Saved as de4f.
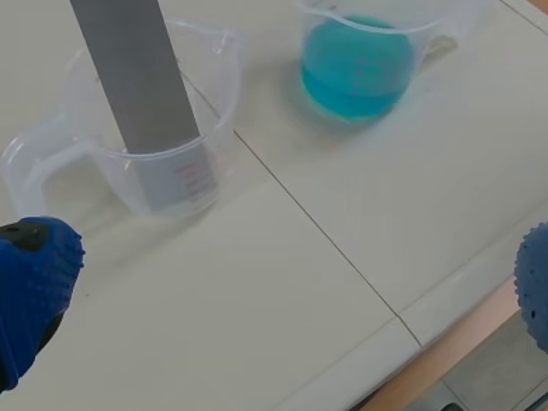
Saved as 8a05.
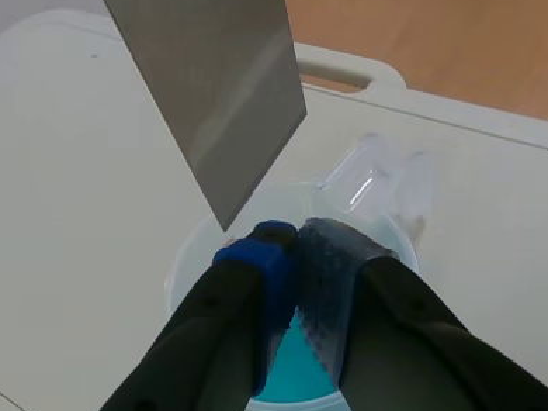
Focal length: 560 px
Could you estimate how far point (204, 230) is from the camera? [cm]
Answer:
~23.5 cm
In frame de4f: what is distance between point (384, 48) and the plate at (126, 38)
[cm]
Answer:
~14.8 cm
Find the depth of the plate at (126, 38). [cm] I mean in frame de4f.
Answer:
~30.1 cm
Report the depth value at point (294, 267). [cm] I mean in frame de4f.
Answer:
~33.2 cm
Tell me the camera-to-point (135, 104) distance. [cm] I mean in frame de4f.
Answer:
~31.6 cm
